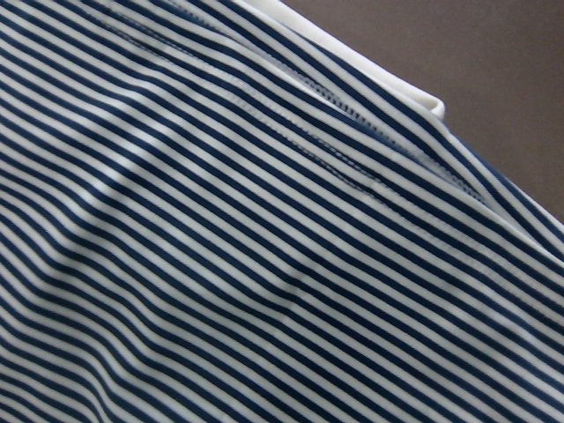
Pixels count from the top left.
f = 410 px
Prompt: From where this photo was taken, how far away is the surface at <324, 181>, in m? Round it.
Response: I'd estimate 0.17 metres.

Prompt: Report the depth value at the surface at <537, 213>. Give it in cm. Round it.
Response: I'd estimate 16 centimetres.

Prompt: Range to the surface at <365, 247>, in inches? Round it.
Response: The camera is 7 inches from the surface at <365, 247>.

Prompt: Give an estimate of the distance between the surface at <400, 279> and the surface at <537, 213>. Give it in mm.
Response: My estimate is 61 millimetres.

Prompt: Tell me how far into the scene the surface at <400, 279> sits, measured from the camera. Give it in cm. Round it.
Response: Depth: 17 centimetres.

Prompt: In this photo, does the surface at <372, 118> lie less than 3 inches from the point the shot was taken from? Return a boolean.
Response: False

